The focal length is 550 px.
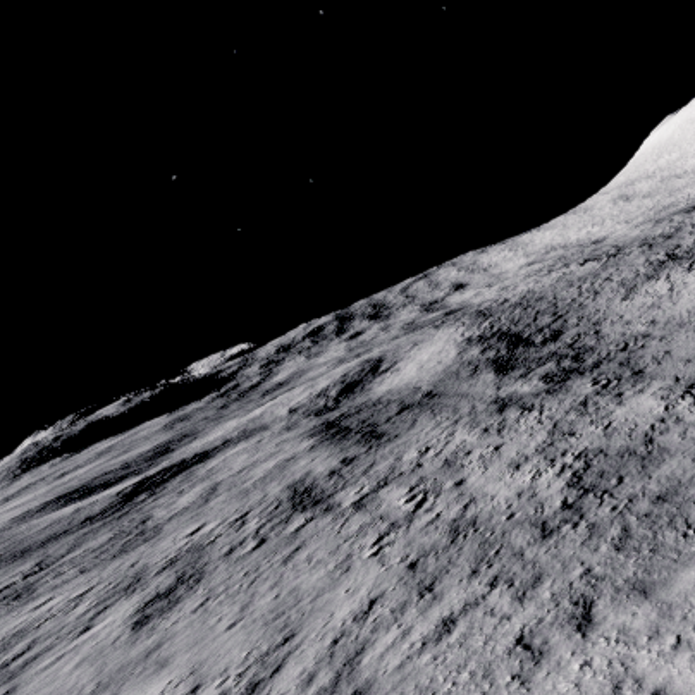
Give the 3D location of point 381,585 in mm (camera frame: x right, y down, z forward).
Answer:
(911, 5981, 15000)

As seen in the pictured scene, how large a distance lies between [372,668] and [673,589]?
5.56m

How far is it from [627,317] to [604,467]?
2827cm

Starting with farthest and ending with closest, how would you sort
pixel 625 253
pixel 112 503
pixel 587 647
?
pixel 625 253
pixel 112 503
pixel 587 647

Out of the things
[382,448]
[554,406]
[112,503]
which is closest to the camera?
[554,406]

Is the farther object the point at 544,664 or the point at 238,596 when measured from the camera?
the point at 238,596

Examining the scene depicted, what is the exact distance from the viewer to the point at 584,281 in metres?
60.5

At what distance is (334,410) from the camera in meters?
55.7

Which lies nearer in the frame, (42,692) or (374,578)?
(374,578)

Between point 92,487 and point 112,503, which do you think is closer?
point 112,503

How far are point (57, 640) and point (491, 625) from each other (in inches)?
784

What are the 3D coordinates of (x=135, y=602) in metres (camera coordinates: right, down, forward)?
(-8.38, 9.98, 23.94)

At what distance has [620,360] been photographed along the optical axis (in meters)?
29.3

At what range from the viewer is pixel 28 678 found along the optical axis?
68.4 ft

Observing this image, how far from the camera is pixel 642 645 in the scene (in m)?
8.08

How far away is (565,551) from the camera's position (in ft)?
40.1

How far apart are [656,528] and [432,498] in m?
9.73

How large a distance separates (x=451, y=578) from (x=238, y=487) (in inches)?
1005

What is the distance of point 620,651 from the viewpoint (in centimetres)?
821

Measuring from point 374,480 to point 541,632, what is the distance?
16.6 meters

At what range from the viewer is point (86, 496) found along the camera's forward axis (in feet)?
246

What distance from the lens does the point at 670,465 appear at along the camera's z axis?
14.4 meters

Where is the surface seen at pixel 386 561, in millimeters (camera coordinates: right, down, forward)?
(1153, 5951, 16524)
